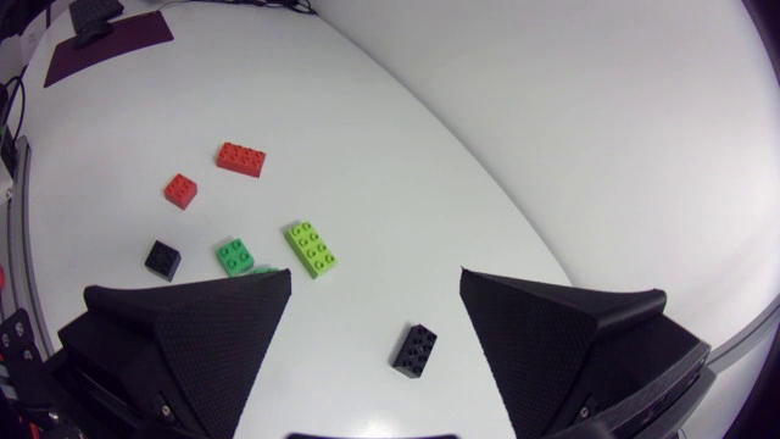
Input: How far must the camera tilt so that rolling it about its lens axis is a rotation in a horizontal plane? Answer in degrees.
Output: 44
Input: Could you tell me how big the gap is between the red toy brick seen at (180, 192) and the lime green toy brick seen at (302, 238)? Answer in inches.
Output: 4.8
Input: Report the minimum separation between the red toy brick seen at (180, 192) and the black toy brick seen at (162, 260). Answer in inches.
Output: 2.1
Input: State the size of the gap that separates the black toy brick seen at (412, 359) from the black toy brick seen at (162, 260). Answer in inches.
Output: 10.2
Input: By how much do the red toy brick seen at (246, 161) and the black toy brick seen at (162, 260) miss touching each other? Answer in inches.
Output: 5.3
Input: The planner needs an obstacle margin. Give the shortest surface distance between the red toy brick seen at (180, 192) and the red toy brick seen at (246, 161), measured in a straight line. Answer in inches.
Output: 2.0
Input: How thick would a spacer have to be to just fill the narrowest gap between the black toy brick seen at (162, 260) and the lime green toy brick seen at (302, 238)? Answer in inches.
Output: 5.0
